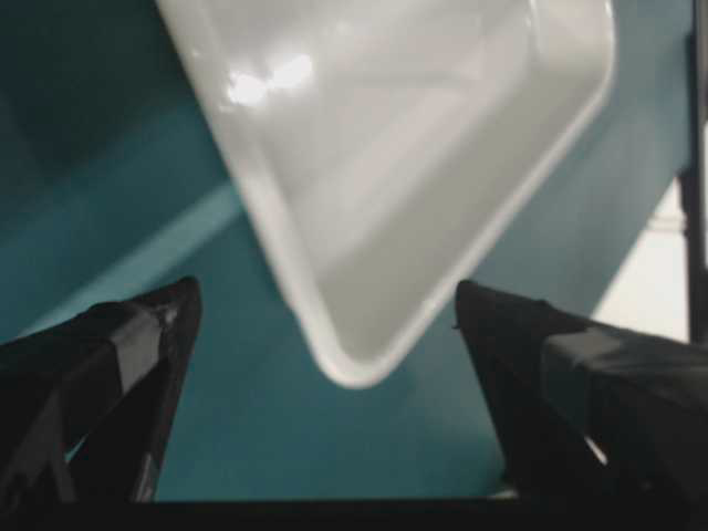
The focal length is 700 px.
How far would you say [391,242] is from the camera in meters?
0.327

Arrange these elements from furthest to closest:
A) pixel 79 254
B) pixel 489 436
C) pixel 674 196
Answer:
pixel 674 196 → pixel 489 436 → pixel 79 254

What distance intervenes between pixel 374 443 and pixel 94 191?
20.4 cm

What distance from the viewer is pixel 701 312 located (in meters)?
0.793

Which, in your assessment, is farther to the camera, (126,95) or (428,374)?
(428,374)

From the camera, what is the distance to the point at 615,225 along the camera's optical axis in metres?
0.592

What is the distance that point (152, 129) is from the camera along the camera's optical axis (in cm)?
23.3

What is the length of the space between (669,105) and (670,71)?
32mm

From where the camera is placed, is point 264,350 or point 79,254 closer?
point 79,254

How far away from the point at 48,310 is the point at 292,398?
0.123m

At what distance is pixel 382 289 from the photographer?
0.306 m

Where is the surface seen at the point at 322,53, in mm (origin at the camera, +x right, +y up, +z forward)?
(-7, 85, 288)

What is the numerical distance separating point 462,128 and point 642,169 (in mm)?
316

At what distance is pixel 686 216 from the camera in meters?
0.756

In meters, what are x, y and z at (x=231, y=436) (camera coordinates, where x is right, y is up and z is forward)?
(-0.044, -0.070, 0.281)

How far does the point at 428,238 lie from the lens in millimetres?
329

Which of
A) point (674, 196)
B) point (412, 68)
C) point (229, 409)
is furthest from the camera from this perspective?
point (674, 196)

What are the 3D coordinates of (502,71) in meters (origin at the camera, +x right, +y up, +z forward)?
(0.093, 0.109, 0.403)

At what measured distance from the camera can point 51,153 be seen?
0.208 m

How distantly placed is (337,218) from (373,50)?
0.251 ft

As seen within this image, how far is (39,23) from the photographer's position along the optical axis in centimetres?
20.0

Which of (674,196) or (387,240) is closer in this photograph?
(387,240)

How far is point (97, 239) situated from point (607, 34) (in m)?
0.318
